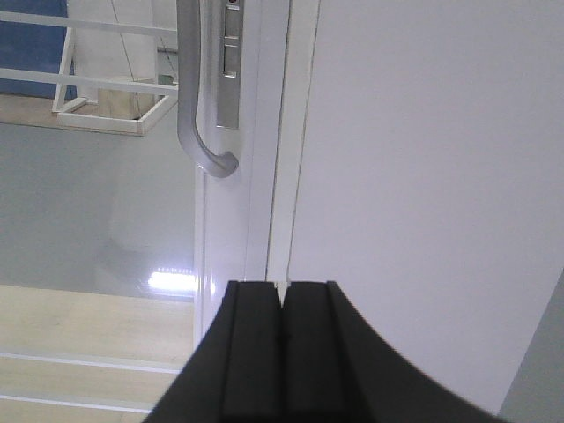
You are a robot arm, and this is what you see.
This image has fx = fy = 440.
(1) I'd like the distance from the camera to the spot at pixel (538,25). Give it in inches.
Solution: It's 19.4 in away.
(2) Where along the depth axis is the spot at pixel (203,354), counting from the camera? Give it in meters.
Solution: Roughly 0.084 m.
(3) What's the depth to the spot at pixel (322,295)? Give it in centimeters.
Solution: Around 10.4 cm.
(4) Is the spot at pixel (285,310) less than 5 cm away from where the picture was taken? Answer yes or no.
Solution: No.
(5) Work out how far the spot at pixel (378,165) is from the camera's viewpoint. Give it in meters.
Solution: 0.581 m or so.
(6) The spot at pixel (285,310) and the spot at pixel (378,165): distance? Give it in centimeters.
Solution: approx 50.4 cm
